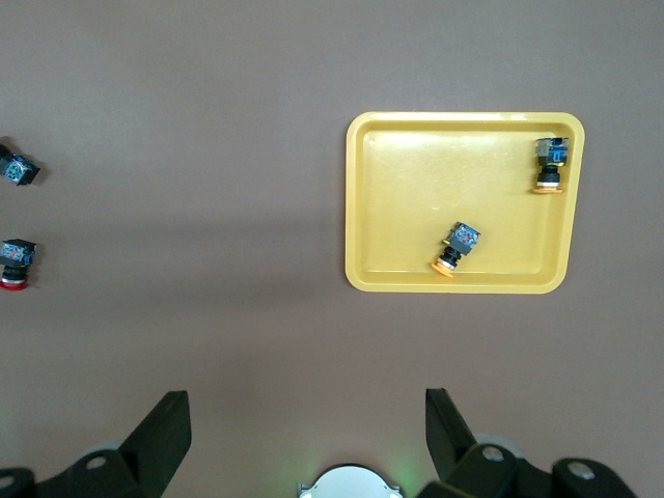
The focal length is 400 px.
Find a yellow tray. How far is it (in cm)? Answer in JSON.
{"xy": [425, 171], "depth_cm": 59.8}
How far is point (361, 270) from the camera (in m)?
0.627
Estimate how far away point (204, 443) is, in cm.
72.1
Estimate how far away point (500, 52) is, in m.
0.554
